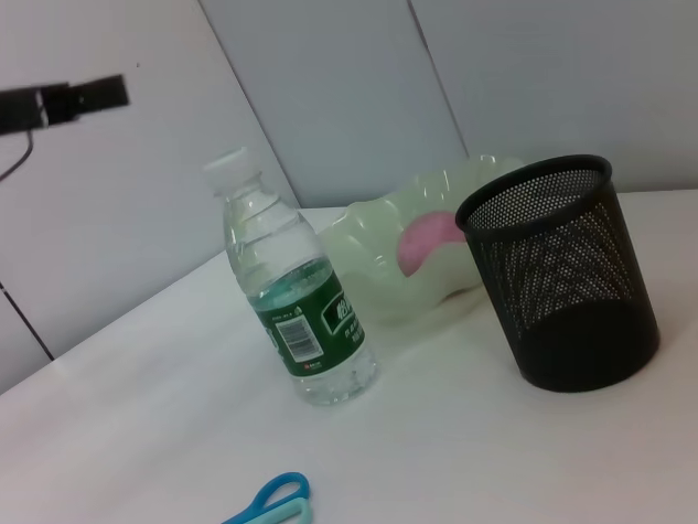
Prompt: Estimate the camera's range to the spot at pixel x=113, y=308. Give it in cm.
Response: 89.9 cm

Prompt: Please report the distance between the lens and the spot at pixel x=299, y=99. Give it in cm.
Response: 86.9 cm

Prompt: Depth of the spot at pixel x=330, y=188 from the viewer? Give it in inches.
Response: 36.7 in

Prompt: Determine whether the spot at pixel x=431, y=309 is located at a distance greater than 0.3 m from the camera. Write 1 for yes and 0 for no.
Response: 1

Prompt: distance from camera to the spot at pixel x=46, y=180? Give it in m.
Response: 0.837 m

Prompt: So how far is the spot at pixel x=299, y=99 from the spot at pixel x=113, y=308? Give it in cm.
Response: 37.1 cm

